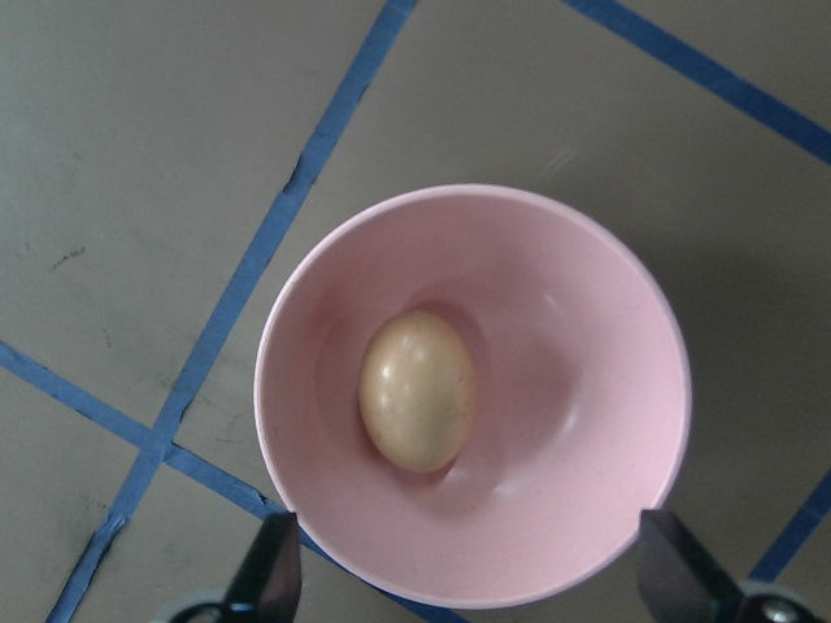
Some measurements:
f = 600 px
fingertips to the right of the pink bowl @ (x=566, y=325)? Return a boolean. false
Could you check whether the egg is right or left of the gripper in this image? left
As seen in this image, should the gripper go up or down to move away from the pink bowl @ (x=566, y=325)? down
